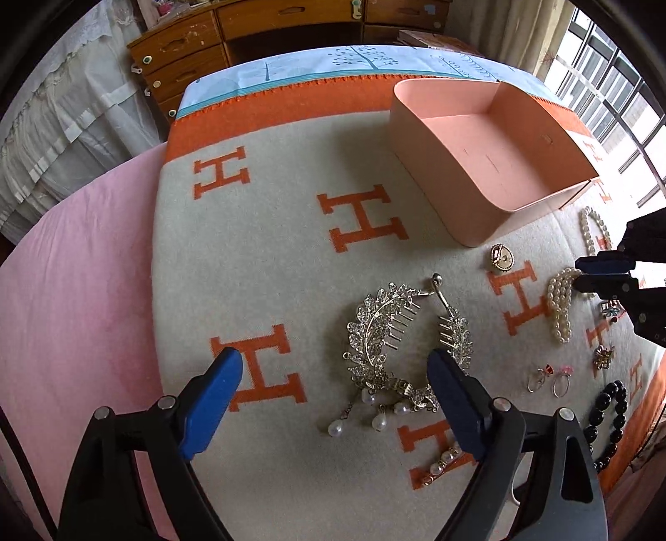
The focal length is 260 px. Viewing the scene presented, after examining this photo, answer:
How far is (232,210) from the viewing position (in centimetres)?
14.8

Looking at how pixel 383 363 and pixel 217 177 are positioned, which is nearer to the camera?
pixel 383 363

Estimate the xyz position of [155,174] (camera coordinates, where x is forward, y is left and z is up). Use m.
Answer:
(0.322, 0.291, 0.177)

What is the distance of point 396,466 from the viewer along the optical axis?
101 millimetres

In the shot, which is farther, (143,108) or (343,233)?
(143,108)

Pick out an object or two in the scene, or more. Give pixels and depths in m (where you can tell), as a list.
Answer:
- blanket (291,232): 0.141 m
- multi-strand pearl bracelet (559,303)
- silver leaf hair comb (383,337): 0.121 m
- wooden desk (258,25)
- pink box (491,153): 0.159 m
- gold brooch (502,258): 0.131 m

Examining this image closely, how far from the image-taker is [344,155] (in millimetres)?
159

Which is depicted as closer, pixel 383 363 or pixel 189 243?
pixel 383 363

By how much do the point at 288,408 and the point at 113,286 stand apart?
1.118 feet

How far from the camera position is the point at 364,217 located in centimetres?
14.3

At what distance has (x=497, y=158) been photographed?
157 millimetres

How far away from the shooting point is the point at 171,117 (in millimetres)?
735

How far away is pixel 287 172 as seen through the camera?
6.12 inches

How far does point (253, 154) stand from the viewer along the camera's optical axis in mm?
162

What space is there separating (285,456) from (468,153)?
23.0cm

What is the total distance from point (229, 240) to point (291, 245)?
38mm

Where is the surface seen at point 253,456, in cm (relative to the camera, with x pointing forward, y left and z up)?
(10.4, 4.0, -8.9)

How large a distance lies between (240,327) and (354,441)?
3.20 inches
